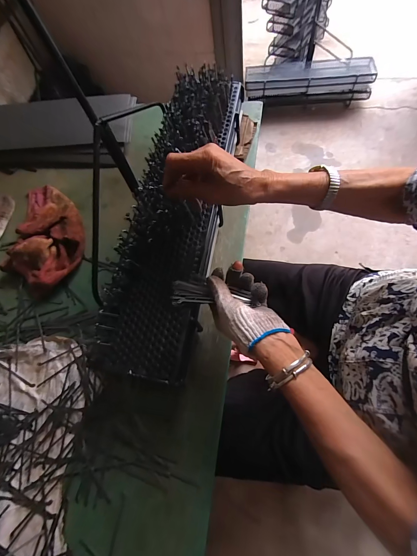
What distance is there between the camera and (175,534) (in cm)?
36.8

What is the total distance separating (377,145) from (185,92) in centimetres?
123.8

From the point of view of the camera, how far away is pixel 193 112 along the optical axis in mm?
481

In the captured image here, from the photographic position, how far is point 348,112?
4.617 feet

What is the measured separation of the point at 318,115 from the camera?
143.3cm

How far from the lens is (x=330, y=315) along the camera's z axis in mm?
502

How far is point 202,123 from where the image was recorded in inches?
18.74

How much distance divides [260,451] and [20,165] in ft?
2.766

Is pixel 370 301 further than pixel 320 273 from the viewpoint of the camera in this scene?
No

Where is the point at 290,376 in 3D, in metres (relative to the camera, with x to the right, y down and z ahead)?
(0.092, 0.110, 0.289)

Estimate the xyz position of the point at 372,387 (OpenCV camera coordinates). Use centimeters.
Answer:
(21.6, 14.5, 34.0)

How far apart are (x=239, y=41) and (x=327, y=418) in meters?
1.485

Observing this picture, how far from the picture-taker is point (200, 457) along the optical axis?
0.408 m

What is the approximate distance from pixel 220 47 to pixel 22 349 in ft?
4.520

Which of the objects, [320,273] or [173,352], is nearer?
[173,352]

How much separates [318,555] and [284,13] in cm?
227.7

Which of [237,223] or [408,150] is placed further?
[408,150]

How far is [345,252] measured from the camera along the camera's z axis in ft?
3.663

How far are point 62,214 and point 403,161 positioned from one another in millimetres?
1563

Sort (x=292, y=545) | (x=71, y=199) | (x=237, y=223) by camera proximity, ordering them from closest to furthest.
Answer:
(x=237, y=223) < (x=71, y=199) < (x=292, y=545)

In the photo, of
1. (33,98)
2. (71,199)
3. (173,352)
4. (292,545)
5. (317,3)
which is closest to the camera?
(173,352)

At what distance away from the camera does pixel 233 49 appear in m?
1.175

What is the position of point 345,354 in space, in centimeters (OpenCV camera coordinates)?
(20.9, 11.6, 39.4)
